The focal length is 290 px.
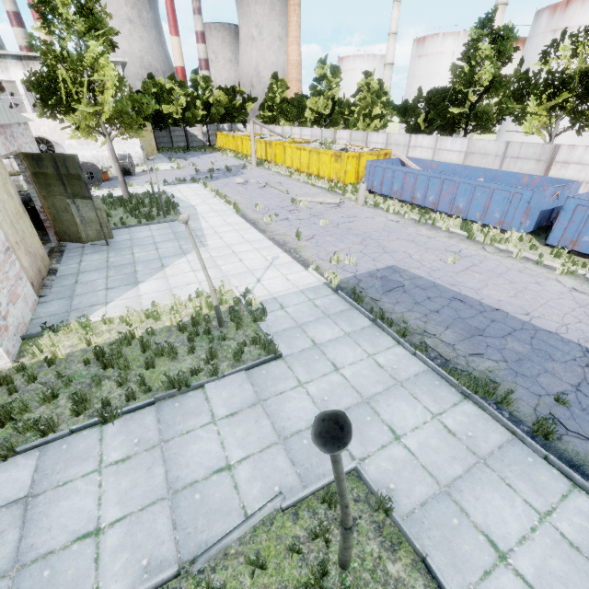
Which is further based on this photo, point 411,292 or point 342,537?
point 411,292

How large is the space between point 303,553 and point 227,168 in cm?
3282

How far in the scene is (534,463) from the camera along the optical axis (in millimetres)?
5203

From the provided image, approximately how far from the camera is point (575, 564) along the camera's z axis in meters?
4.01

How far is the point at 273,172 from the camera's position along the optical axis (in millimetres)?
31266

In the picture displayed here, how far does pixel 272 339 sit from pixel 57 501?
510 cm

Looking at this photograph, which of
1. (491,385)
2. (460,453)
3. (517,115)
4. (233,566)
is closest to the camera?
(233,566)

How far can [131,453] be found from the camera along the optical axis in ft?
17.6

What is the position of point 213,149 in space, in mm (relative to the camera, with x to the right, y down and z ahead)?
(-13802, -24563, 49906)

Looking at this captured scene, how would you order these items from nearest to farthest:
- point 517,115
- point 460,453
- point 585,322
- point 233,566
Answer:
point 233,566 → point 460,453 → point 585,322 → point 517,115

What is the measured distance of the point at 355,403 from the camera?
20.6ft

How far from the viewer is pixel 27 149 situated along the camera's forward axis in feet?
42.5

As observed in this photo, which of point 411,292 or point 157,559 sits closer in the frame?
point 157,559

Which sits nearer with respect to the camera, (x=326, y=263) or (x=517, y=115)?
(x=326, y=263)

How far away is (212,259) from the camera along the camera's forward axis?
12.6 meters

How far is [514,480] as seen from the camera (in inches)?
195

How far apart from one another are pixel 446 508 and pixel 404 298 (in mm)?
6289

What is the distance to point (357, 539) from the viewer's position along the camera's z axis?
4.27 metres

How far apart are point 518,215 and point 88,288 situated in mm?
18840

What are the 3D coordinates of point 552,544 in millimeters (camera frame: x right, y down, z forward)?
(3684, 3566, 4203)

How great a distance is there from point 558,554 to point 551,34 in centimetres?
5847

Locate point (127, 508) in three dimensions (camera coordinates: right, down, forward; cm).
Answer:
(-262, 335, 461)

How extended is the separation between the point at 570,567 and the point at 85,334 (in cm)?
1022
